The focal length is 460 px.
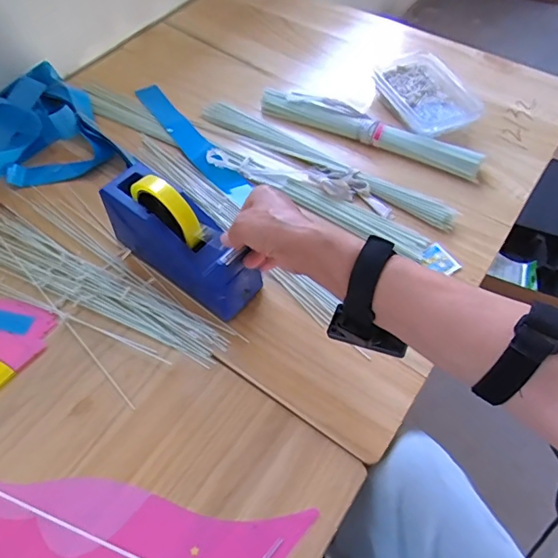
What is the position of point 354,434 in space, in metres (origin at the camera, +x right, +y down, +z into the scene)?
(0.079, 0.163, 0.482)

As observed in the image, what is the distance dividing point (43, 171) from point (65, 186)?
0.05 meters

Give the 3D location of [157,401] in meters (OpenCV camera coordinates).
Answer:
(-0.134, 0.135, 0.506)

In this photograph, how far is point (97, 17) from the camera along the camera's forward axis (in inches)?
33.80

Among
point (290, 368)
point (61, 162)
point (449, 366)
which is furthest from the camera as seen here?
point (61, 162)

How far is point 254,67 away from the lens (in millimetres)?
854

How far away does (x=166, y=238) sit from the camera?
1.724 ft

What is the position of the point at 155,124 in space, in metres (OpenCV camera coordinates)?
(-0.199, -0.249, 0.740)

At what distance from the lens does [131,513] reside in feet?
1.43

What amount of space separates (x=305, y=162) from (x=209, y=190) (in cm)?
15.3

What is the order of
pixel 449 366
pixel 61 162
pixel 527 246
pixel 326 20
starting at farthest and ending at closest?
pixel 527 246
pixel 326 20
pixel 61 162
pixel 449 366

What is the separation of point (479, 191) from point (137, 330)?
1.696ft

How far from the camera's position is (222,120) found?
0.76m

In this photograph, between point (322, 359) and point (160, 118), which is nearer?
point (322, 359)

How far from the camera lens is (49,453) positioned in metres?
0.47

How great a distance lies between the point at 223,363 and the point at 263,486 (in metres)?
0.14

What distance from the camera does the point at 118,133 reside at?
741 mm

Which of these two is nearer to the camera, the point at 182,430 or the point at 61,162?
the point at 182,430

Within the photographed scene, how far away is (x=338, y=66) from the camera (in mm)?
853

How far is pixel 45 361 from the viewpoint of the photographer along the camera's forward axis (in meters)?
0.53

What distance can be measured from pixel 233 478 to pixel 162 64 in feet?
2.38

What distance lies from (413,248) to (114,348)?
0.39m
